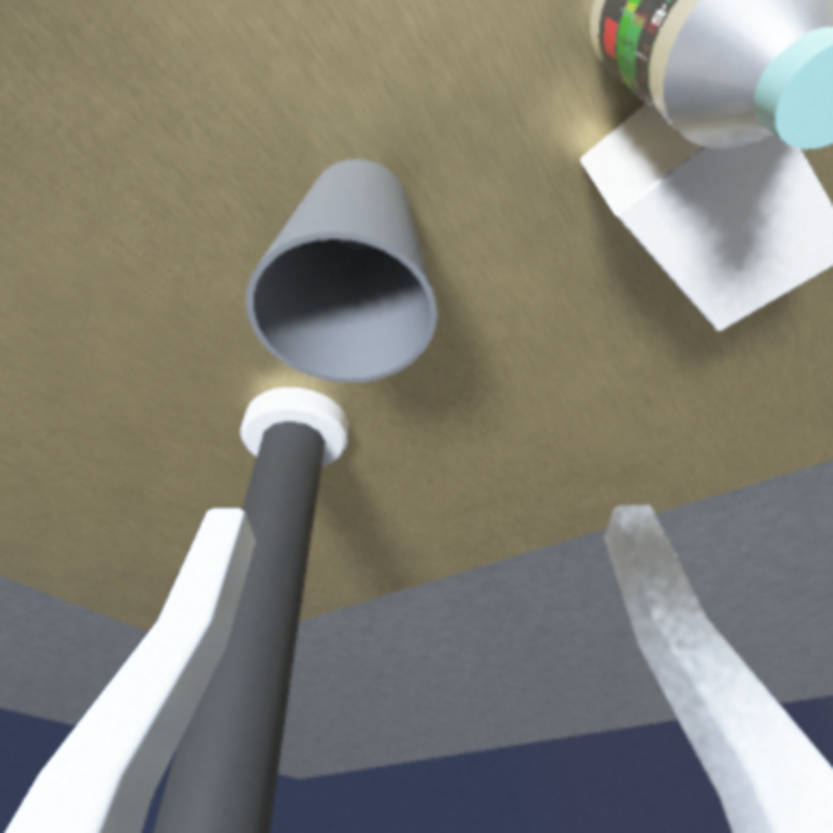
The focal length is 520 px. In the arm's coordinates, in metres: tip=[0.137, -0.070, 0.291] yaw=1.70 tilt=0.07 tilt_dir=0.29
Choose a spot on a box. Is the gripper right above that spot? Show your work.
Box: at (720, 213)
Where the gripper would land: (418, 167)
Gap right in the picture ≈ 0.146 m
Gap up in the picture ≈ 0.002 m
Picture right, in the arm's axes = (cos(yaw), sin(yaw)) = (cos(1.70), sin(1.70)) = (-0.129, 0.992)
Picture up, in the arm's axes = (-sin(yaw), cos(yaw)) = (-0.992, -0.129)
Move = gap right × picture right + gap up × picture up = 0.146 × (-0.129, 0.992) + 0.002 × (-0.992, -0.129) = (-0.021, 0.145) m
Goal = tip + move = (0.137, -0.070) + (-0.021, 0.145) = (0.116, 0.075) m
Distance to move = √((-0.021)² + 0.145²) = 0.147 m
Lined up (within 0.02 m)? 0.147 ≥ 0.02, so no
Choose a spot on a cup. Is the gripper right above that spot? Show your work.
Cup: at (342, 282)
Where the gripper would land: (418, 167)
Gap right in the picture ≈ -0.049 m
Gap up in the picture ≈ -0.055 m
Picture right, in the arm's axes = (cos(yaw), sin(yaw)) = (cos(1.70), sin(1.70)) = (-0.129, 0.992)
Picture up, in the arm's axes = (-sin(yaw), cos(yaw)) = (-0.992, -0.129)
Move = gap right × picture right + gap up × picture up = -0.049 × (-0.129, 0.992) + (-0.055) × (-0.992, -0.129) = (0.061, -0.042) m
Goal = tip + move = (0.137, -0.070) + (0.061, -0.042) = (0.198, -0.112) m
Distance to move = √(0.061² + (-0.042)²) = 0.074 m
Lined up (within 0.02 m)? 0.074 ≥ 0.02, so no
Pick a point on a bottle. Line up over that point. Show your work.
Bottle: at (739, 39)
Where the gripper would land: (418, 167)
Gap right in the picture ≈ 0.101 m
Gap up in the picture ≈ 0.087 m
Picture right, in the arm's axes = (cos(yaw), sin(yaw)) = (cos(1.70), sin(1.70)) = (-0.129, 0.992)
Picture up, in the arm's axes = (-sin(yaw), cos(yaw)) = (-0.992, -0.129)
Move = gap right × picture right + gap up × picture up = 0.101 × (-0.129, 0.992) + 0.087 × (-0.992, -0.129) = (-0.099, 0.089) m
Goal = tip + move = (0.137, -0.070) + (-0.099, 0.089) = (0.038, 0.019) m
Distance to move = √((-0.099)² + 0.089²) = 0.133 m
Already lined up (within 0.02 m)? 0.133 ≥ 0.02, so no
